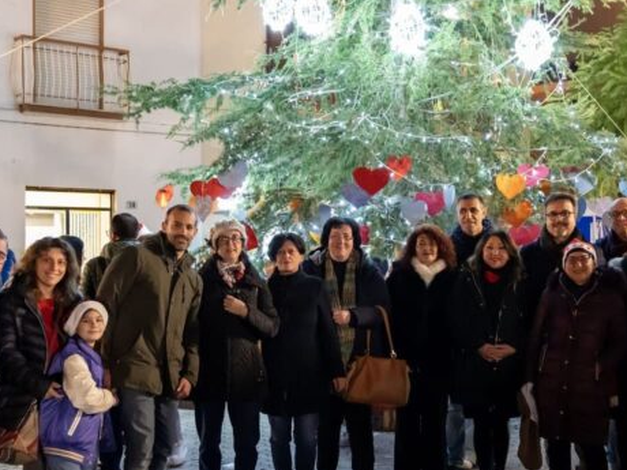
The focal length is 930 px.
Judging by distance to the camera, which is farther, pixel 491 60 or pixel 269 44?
pixel 269 44

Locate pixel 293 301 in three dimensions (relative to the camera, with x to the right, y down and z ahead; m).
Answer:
(-0.13, 0.45, 6.27)

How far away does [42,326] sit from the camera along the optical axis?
5.20m

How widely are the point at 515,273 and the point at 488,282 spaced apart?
20 centimetres

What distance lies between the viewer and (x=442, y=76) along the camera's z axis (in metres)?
10.3

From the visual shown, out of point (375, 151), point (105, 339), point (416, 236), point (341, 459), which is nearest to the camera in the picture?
point (105, 339)

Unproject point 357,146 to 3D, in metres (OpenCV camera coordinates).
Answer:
(0.48, -0.94, 9.94)

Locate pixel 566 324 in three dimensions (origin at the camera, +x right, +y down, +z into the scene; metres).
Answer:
(1.65, 0.59, 5.96)

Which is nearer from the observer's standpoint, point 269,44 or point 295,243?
point 295,243

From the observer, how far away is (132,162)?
17145 millimetres

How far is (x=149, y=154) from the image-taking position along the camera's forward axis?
1735 centimetres

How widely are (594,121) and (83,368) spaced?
1539 centimetres

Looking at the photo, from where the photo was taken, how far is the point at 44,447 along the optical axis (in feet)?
16.5

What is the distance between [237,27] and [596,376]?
1365cm

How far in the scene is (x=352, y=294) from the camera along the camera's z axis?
6.64 metres

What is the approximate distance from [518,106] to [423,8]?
1499 mm

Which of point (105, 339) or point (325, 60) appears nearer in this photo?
point (105, 339)

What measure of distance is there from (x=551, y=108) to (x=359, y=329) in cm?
503

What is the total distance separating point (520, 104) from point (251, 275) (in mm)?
5213

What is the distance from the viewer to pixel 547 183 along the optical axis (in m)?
10.3

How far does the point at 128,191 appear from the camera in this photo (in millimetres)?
17098

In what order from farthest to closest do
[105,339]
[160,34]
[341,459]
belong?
[160,34] → [341,459] → [105,339]

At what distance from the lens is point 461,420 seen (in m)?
7.42
